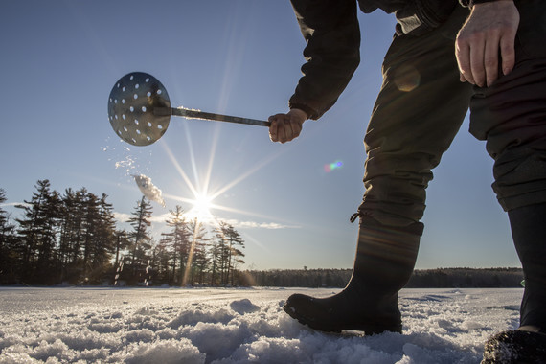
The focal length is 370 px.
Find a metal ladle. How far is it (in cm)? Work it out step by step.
Position in the image: (150, 110)
Edge pixels: (108, 104), (269, 124)
Size in the image = sqrt((269 - 108)^2 + (124 - 104)^2) = 162 px
Actual size ≈ 50.3 cm
Depth = focal length * actual size / size in the image = 370 * 50.3 / 162 = 114.9 cm
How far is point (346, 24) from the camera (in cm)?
112.8
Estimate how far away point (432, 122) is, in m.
0.875
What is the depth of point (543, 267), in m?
0.523
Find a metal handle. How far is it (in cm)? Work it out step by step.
Position in the image: (208, 116)
Edge pixels: (153, 109), (270, 124)
Size in the image = sqrt((270 - 153)^2 + (124 - 109)^2) = 118 px
Actual size ≈ 34.3 cm
Depth = focal length * actual size / size in the image = 370 * 34.3 / 118 = 107.6 cm
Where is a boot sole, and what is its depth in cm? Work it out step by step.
Position in the image: (345, 326)
Edge pixels: (284, 310), (401, 331)
Size in the image = sqrt((401 - 284)^2 + (331 - 310)^2) = 119 px
Actual size ≈ 25.8 cm
Depth = focal length * actual size / size in the image = 370 * 25.8 / 119 = 80.2 cm
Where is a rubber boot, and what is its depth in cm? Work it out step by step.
Position in the image: (366, 284)
Edge pixels: (321, 329), (421, 224)
Size in the image = sqrt((421 - 321)^2 + (329 - 224)^2) = 145 px
Actual size ≈ 32.7 cm
Depth = focal length * actual size / size in the image = 370 * 32.7 / 145 = 83.4 cm
